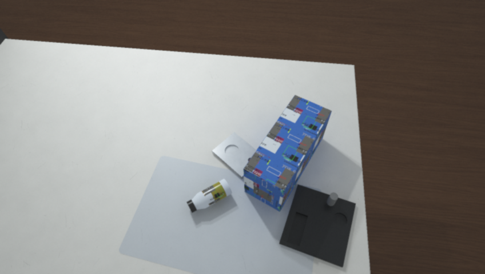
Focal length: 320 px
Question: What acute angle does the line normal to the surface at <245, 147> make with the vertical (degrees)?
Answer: 0 degrees

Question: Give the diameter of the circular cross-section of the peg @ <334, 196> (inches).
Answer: 0.7 inches

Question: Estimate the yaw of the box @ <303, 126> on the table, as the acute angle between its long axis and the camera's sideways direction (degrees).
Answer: 58 degrees

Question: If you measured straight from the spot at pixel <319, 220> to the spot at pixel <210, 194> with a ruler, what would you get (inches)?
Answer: 10.5 inches

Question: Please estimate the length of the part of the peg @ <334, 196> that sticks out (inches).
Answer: 1.5 inches

